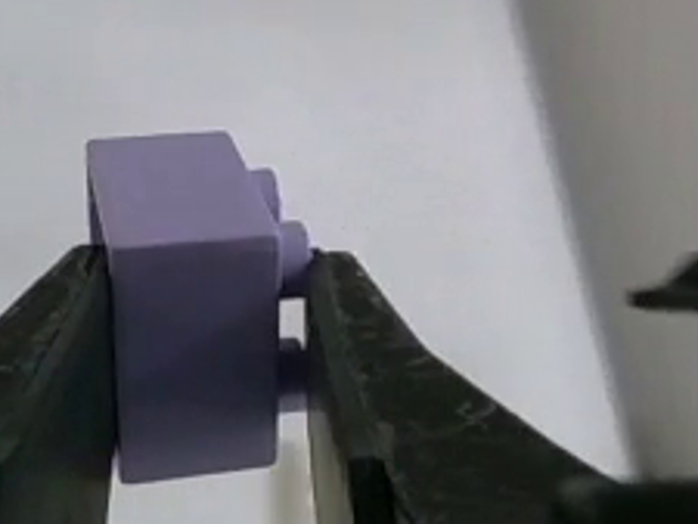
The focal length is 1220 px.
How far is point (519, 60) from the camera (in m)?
1.01
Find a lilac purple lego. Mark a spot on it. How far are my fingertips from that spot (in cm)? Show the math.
Where the fingertips would meet: pixel (206, 277), depth ≈ 14.9 cm
Lilac purple lego: pixel (184, 314), depth ≈ 14.0 cm
Forward = object depth − fingertip depth = 14.0 − 14.9 = -0.9 cm
Right of the fingertips ≈ -0.2 cm
Down from the fingertips ≈ 0.3 cm
Distance = √(forward² + right² + down²) = √((-0.9)² + (-0.2)² + 0.3²) = 1.0 cm
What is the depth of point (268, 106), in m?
0.71
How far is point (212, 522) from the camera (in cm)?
59.9
